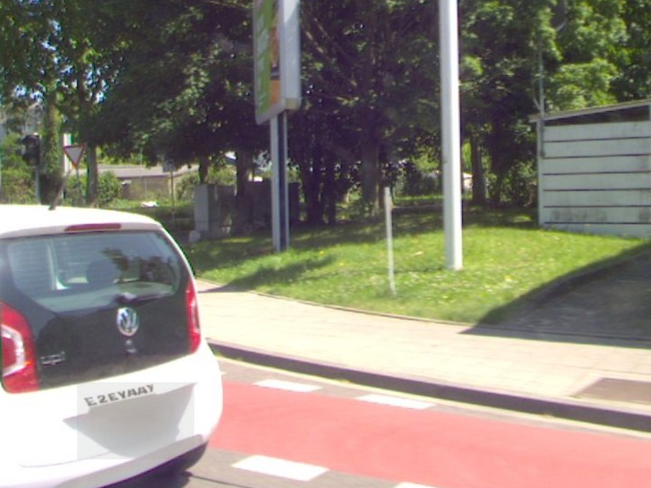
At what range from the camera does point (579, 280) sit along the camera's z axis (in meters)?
11.1

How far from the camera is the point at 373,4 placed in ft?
61.0

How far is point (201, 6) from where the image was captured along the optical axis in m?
20.7

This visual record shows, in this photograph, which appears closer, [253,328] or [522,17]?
[253,328]

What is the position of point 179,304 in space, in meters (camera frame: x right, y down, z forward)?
(-0.68, 0.27, 4.11)

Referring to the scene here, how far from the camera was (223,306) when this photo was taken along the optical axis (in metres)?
4.62

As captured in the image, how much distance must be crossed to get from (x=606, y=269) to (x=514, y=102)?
1066 cm

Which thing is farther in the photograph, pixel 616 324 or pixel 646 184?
pixel 646 184

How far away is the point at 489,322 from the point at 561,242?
615cm

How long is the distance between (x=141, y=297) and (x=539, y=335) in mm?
5459

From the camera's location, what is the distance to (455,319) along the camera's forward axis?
948cm

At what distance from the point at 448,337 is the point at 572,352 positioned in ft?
4.18

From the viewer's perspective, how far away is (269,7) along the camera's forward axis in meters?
16.3

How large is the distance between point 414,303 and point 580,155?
7.28 metres

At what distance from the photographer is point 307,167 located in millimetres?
27236

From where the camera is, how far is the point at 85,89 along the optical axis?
48.7 meters

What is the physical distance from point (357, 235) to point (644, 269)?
6.14m

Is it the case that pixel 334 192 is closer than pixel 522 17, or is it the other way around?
pixel 522 17

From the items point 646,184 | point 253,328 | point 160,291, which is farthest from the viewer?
point 646,184

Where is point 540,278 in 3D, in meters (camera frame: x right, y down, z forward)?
(2.82, 0.42, 11.62)

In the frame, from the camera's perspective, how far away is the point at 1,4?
42.5m

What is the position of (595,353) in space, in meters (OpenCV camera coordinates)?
(2.37, 0.91, 7.80)

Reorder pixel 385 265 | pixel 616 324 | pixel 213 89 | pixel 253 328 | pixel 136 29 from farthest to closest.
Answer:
pixel 136 29 > pixel 213 89 > pixel 385 265 > pixel 253 328 > pixel 616 324
